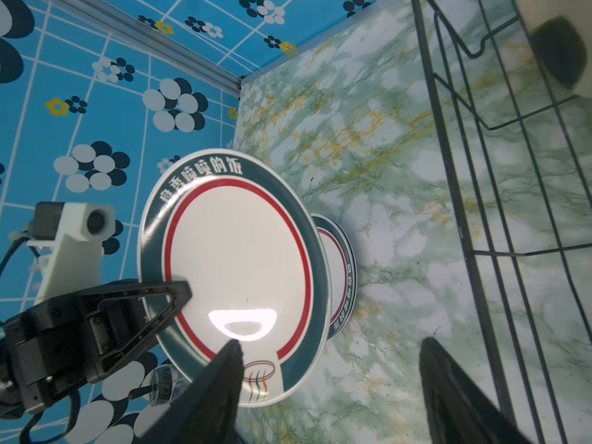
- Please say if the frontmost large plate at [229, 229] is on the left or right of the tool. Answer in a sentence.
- The lateral correction needed for the frontmost large plate at [229, 229] is to the left.
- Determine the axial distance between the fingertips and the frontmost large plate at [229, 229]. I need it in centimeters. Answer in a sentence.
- Moving straight along its axis, the tool tip reaches the level of the frontmost large plate at [229, 229] after 10.7 centimeters.
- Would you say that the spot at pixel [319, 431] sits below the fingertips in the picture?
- Yes.
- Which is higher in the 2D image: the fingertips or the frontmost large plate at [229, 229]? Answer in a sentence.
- In the 2D image, the frontmost large plate at [229, 229] appears higher than the fingertips.
